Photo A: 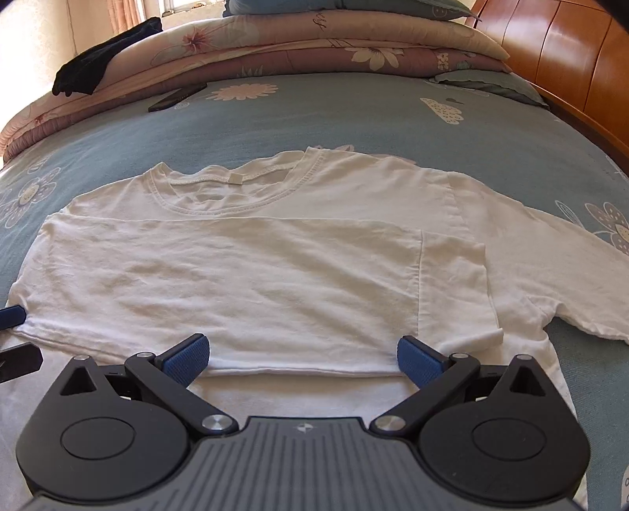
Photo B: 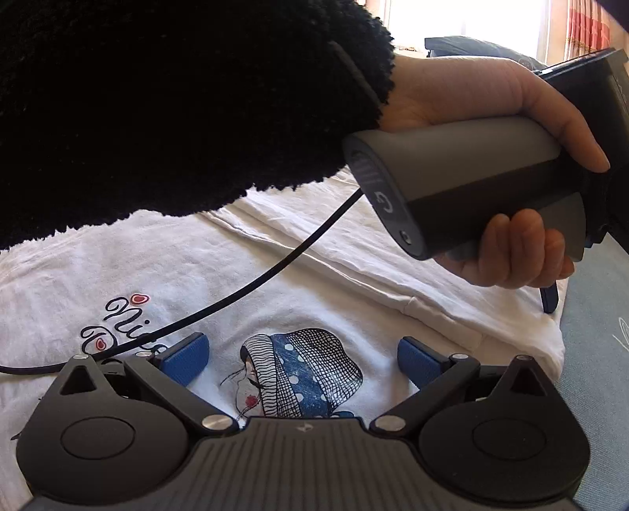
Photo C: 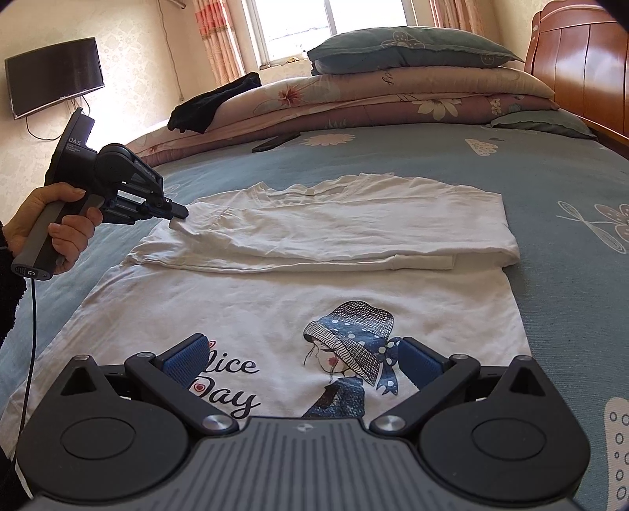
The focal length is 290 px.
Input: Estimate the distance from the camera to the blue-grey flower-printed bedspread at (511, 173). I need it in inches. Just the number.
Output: 14.6
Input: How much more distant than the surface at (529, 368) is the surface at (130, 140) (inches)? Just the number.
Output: 41.8
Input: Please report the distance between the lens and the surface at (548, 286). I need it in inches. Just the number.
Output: 7.2
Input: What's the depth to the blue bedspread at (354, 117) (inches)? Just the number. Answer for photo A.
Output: 14.9
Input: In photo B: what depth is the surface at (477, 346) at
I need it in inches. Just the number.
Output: 6.3
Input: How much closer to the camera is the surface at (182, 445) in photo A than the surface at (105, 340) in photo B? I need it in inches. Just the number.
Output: 4.1
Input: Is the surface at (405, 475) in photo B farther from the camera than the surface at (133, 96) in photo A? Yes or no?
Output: No.
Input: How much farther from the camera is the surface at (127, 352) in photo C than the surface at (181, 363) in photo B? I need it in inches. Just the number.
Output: 4.8
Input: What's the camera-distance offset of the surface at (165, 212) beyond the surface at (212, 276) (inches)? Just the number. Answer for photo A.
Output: 2.2
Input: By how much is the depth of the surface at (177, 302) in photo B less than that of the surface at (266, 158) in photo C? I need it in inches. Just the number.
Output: 18.6
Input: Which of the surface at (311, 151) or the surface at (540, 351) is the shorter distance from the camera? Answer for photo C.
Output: surface at (540, 351)
